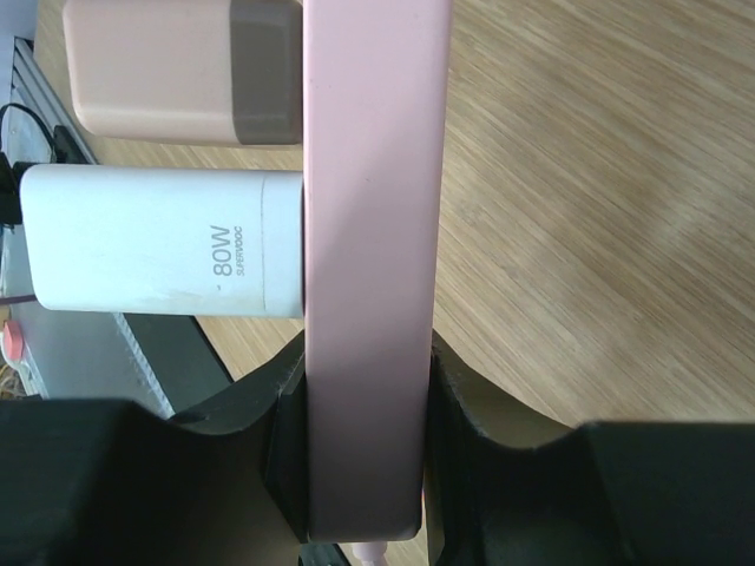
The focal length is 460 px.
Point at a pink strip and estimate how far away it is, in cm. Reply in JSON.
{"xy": [375, 53], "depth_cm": 8.4}
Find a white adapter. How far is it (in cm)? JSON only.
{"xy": [124, 241], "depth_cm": 9.2}
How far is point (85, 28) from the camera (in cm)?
8.6
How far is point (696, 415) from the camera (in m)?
0.184
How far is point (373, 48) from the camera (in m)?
0.084
